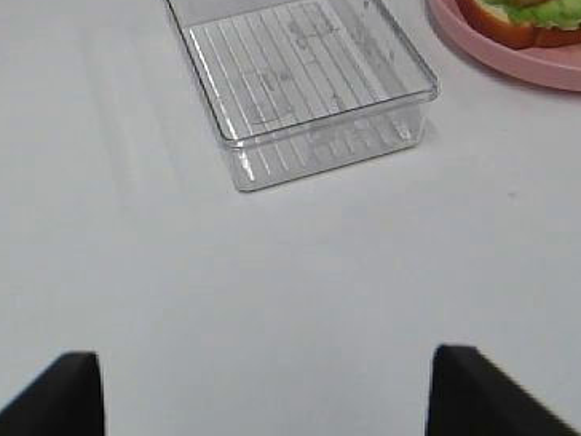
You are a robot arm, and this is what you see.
Depth estimate for the spot at x=329, y=278, please. ~0.434 meters.
What's the camera depth reading for the spot at x=474, y=190? ~0.473 meters.
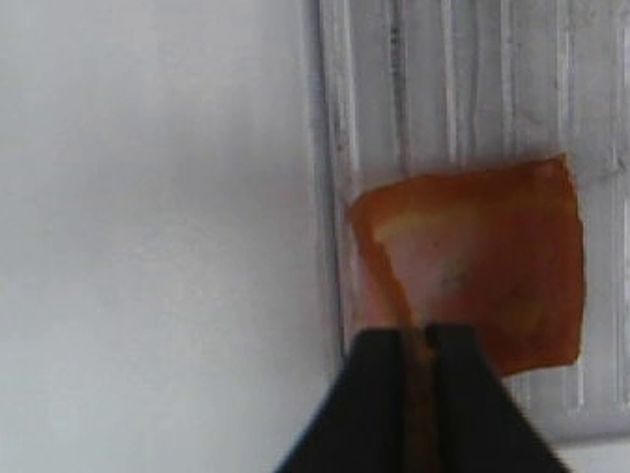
Depth estimate for the spot at x=316, y=438, please. ~0.092 meters.
What's the camera depth reading for the spot at x=169, y=182? ~0.176 meters.
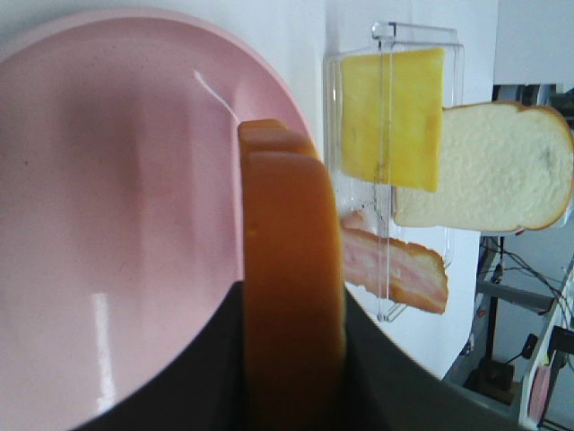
Depth estimate for the spot at x=135, y=121, please. ~0.190 meters.
What's the camera depth reading for the spot at x=376, y=59? ~0.271 meters.
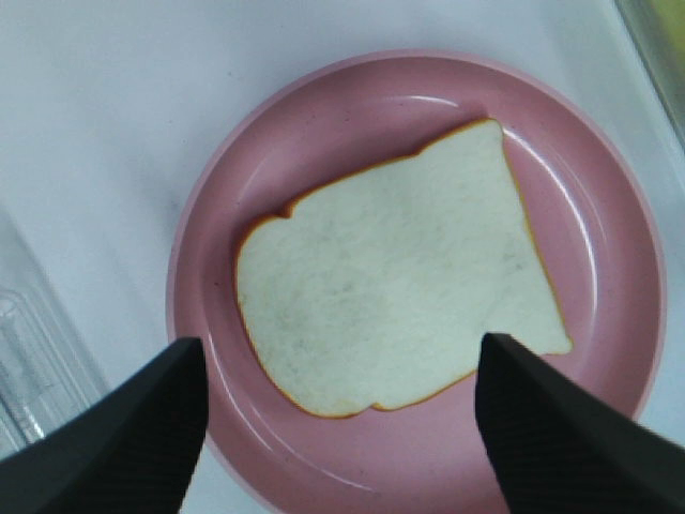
Depth estimate for the spot at x=458, y=239, please. ~0.220 meters.
What's the camera depth reading for the spot at x=177, y=346? ~0.110 meters.
